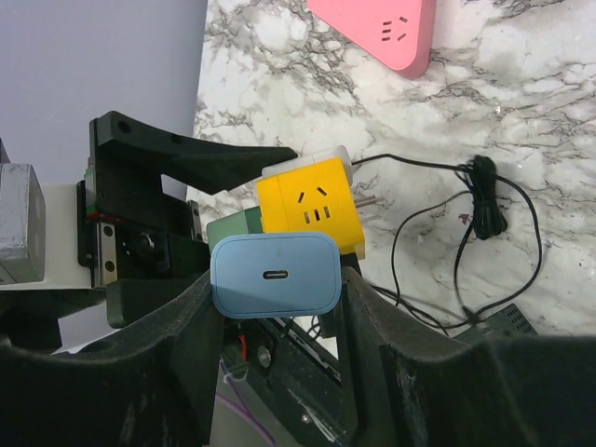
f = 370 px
[INFO] distance from camera to the surface at <374, 137>: 364 millimetres.
[INFO] estimated depth of the surface at <292, 332>: 486 millimetres.
[INFO] the surface at <473, 99> depth estimate: 290 millimetres.
[INFO] farther of the surface at <264, 399> and the surface at <150, 384>: The surface at <264, 399>.
